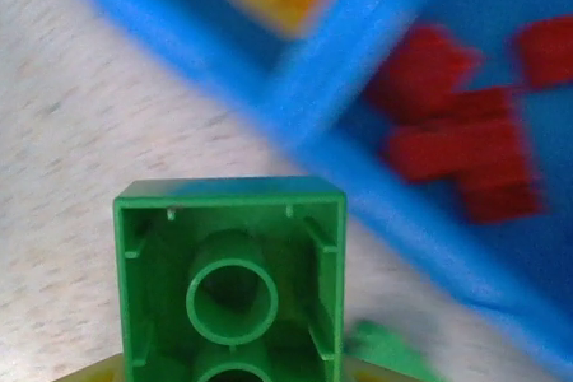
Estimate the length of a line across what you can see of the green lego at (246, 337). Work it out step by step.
Actual span ≈ 3.1 cm
Edges: (124, 337), (341, 337)
Span in the image = 341 - 124 = 217 px
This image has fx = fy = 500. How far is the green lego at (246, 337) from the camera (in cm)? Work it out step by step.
Depth = focal length · actual span / span in the image = 500 · 3.1 / 217 = 7.1 cm
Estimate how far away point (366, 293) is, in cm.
24.5
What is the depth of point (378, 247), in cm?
24.8
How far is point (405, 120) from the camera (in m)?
0.24
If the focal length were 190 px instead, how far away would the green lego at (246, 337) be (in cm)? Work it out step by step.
Depth = focal length · actual span / span in the image = 190 · 3.1 / 217 = 2.7 cm
